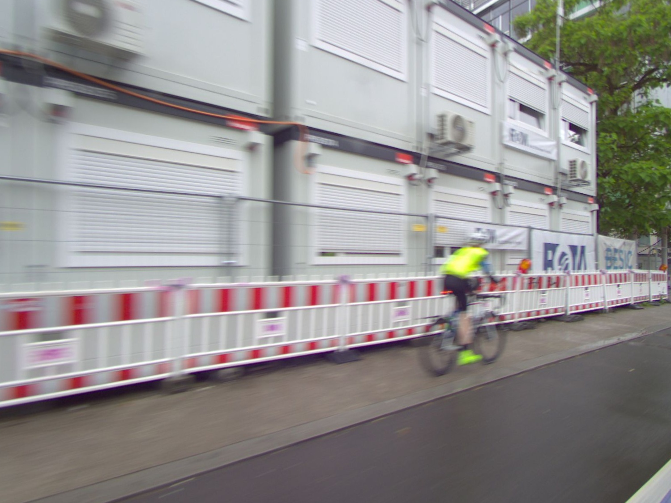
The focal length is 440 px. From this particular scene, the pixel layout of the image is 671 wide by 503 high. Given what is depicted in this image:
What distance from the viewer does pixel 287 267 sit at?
18.9 ft

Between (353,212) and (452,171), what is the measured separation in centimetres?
243

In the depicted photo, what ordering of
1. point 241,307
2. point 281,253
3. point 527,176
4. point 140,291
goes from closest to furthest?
point 140,291 → point 241,307 → point 281,253 → point 527,176

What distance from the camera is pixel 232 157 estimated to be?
5.18m

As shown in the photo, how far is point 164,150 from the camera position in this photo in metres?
4.73

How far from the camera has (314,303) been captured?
18.3 ft

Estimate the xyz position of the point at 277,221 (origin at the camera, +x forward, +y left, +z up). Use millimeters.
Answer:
(6090, 789, 391)

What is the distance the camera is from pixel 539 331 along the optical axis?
9136mm

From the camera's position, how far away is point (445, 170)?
768 centimetres

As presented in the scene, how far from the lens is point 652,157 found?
45.4 ft

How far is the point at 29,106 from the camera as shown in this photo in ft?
12.9

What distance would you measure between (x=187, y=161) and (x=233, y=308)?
1.62m

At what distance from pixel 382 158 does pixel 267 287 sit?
2.81 m

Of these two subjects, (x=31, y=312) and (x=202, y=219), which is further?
(x=202, y=219)

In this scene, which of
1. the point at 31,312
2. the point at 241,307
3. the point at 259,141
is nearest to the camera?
the point at 31,312

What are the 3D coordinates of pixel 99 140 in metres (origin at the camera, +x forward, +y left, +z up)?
(4.33, 2.28, 1.03)

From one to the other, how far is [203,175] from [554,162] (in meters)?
8.51

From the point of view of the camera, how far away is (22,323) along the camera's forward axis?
3715 millimetres

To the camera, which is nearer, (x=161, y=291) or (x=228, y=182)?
(x=161, y=291)

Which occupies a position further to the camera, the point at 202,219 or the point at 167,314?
the point at 202,219

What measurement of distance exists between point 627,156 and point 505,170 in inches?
304

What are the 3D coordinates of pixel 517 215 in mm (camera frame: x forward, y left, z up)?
(9189, -3793, 733)

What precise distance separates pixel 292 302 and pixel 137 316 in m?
1.75
